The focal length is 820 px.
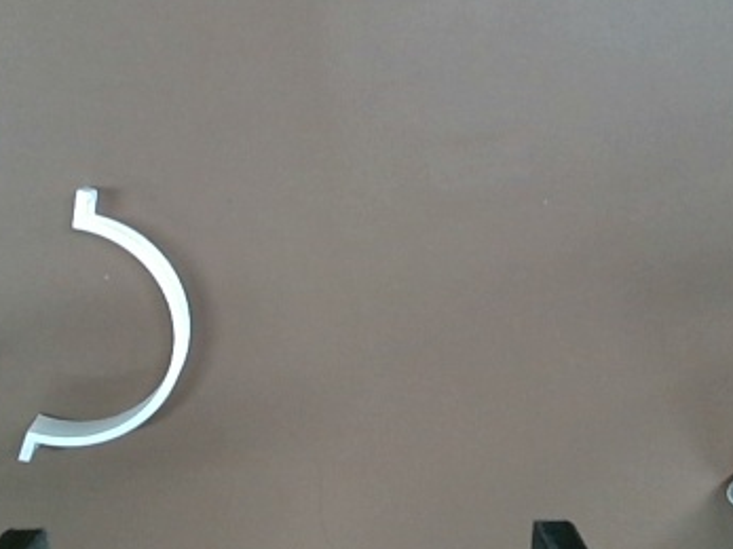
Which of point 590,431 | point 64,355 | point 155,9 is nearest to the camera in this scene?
point 155,9

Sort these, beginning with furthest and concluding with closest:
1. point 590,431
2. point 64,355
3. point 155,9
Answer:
point 590,431 → point 64,355 → point 155,9

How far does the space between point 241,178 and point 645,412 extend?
0.335 m

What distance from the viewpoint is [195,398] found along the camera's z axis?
0.580 meters

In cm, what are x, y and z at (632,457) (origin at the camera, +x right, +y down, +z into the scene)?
(19.5, 13.3, 61.0)

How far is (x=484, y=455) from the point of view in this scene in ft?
1.977

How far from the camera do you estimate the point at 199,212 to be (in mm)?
553

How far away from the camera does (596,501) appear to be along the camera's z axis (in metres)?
0.615

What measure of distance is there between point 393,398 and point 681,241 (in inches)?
9.07

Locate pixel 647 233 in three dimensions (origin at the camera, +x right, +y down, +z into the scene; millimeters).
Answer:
(196, -29, 576)

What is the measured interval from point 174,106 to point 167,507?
0.940ft

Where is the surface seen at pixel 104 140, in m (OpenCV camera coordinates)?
(-0.175, -0.090, 0.539)

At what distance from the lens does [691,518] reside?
2.045ft

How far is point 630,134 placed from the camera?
0.561m

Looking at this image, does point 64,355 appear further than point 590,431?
No

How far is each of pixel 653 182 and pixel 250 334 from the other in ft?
0.983

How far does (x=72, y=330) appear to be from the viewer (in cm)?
56.4

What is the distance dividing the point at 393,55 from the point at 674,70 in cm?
19.2

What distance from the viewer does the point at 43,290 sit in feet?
1.828

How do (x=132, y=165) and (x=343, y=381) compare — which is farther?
(x=343, y=381)

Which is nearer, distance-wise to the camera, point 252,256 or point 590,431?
point 252,256

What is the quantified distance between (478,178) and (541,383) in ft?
0.510

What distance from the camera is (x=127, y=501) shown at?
59.2 centimetres
